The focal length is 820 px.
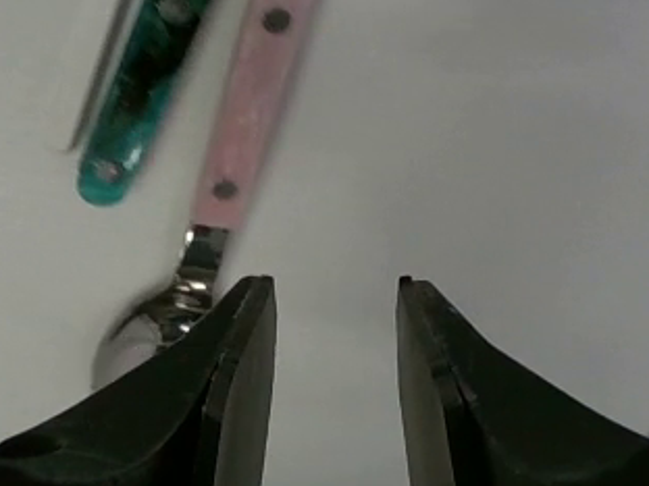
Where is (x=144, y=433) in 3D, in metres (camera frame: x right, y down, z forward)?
(-0.017, 0.018, 0.079)

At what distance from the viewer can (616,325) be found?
0.896 feet

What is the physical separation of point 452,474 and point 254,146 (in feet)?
0.423

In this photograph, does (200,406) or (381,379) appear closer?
(200,406)

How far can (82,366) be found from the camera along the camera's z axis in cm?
25.4

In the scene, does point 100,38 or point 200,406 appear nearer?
point 200,406

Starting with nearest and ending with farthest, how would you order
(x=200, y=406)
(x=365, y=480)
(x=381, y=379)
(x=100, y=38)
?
(x=200, y=406) < (x=100, y=38) < (x=381, y=379) < (x=365, y=480)

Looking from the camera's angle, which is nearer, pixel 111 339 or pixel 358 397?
pixel 111 339

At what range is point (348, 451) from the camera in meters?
0.309

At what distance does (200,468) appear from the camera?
7.5cm

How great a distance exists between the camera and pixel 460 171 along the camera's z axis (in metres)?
0.214

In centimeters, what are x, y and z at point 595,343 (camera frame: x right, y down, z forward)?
(9.2, 3.4, 27.9)

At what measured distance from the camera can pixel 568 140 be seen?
0.211 meters

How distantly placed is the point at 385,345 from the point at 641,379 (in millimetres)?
102

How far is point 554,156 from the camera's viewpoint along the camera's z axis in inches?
8.44

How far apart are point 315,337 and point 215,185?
76mm

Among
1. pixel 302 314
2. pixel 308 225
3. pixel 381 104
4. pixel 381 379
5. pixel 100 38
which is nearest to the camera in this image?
pixel 100 38

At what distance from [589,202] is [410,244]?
0.051m

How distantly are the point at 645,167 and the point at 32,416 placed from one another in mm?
203

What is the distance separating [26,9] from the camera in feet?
0.547

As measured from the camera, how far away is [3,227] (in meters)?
0.209

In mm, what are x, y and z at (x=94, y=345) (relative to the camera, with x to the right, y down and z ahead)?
(-68, 30, 247)
